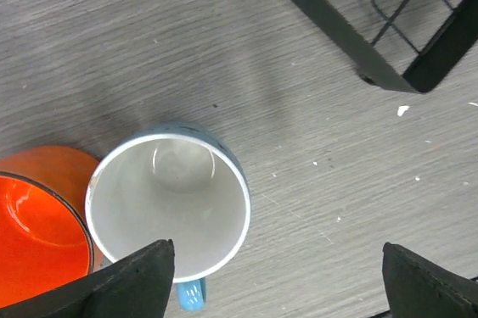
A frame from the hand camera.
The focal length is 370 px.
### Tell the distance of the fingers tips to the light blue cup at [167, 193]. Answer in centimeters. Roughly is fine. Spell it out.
Sixteen centimetres.

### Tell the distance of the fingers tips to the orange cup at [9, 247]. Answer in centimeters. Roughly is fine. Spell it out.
Twenty-one centimetres.

